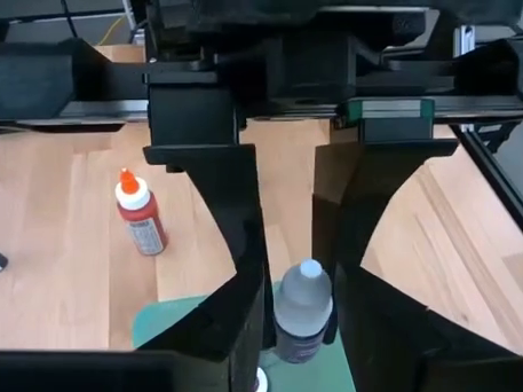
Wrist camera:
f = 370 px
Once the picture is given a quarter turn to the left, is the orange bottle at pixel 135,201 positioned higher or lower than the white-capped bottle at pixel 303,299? lower
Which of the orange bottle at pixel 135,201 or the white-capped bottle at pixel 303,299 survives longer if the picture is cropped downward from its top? the white-capped bottle
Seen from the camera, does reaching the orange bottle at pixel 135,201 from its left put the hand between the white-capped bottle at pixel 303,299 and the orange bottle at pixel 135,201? no
